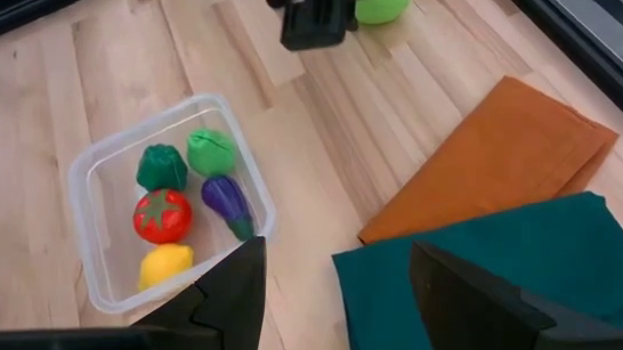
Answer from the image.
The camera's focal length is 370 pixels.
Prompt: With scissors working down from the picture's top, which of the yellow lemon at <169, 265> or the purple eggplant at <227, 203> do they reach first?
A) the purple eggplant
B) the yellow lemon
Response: A

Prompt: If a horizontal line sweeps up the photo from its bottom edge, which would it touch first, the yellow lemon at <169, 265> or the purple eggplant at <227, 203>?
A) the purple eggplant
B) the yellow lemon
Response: B

